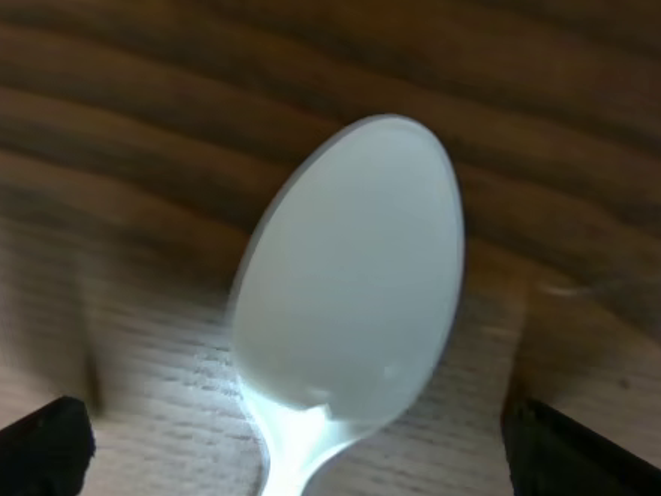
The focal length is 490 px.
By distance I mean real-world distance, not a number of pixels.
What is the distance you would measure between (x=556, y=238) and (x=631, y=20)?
3.5 centimetres

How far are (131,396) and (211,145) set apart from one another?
0.185 ft

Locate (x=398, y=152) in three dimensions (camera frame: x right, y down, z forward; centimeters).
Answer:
(1.1, -1.6, 8.2)

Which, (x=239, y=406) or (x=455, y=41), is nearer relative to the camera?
(x=455, y=41)

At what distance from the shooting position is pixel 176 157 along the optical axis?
82 mm

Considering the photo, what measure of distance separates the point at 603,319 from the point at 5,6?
0.383ft

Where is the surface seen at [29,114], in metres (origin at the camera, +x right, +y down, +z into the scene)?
(-0.051, -0.023, 0.079)

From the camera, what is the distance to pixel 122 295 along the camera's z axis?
91mm

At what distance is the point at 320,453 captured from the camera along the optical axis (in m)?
0.103

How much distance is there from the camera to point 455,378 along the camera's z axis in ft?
0.327

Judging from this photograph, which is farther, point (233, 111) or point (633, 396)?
point (633, 396)

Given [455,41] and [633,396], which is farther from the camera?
[633,396]

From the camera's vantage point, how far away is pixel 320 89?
79 millimetres

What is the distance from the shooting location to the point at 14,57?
0.248ft

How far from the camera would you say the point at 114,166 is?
0.270ft

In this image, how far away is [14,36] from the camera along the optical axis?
74 millimetres

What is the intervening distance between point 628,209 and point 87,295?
100 mm

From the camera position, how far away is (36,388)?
0.099 metres

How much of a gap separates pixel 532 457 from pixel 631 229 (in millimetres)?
44

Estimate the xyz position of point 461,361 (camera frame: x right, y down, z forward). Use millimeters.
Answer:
(26, 22, 98)

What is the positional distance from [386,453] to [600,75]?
8.2 cm
